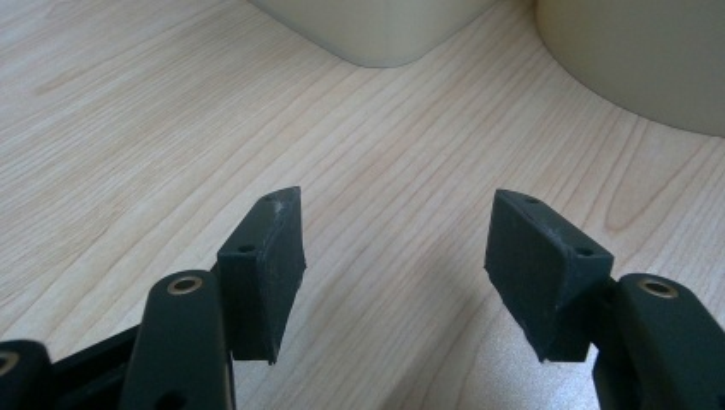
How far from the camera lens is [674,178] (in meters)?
0.13

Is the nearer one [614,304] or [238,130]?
[614,304]

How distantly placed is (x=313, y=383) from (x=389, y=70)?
12.8 centimetres

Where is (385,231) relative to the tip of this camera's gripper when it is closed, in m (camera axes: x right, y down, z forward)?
(-0.002, 0.001, 0.013)

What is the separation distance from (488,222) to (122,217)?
0.430ft

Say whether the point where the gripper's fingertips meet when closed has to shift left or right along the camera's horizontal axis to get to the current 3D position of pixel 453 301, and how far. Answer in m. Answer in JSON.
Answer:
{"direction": "right", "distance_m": 0.018}

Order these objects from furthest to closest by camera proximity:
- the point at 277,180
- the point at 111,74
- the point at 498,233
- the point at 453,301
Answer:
the point at 111,74, the point at 277,180, the point at 453,301, the point at 498,233

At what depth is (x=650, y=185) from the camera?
0.426 feet

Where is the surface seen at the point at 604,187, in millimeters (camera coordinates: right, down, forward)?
(86, -7, 131)

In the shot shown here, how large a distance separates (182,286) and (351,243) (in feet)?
0.21

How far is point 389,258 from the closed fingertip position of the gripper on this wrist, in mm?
13

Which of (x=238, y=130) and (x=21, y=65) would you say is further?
(x=21, y=65)

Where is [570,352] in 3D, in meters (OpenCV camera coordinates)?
(0.041, 0.029, 0.074)

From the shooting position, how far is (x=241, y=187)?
5.47 inches

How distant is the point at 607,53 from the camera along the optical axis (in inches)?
5.53

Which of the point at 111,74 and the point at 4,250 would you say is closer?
the point at 4,250

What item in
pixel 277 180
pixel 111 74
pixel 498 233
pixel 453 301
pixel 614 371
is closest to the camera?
pixel 614 371

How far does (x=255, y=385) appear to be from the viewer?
0.10 metres

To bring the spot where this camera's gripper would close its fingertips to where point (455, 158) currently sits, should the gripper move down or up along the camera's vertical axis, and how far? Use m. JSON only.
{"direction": "up", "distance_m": 0.025}

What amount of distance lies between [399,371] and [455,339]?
0.062 feet

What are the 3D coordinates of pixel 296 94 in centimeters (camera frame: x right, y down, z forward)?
(-2.9, -4.8, 16.1)

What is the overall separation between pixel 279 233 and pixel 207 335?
28mm

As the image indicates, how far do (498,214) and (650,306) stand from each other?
3.8 centimetres

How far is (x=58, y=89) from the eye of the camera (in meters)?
0.17

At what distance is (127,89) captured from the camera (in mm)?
168

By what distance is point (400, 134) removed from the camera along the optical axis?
14.7 cm

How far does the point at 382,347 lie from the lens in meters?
0.11
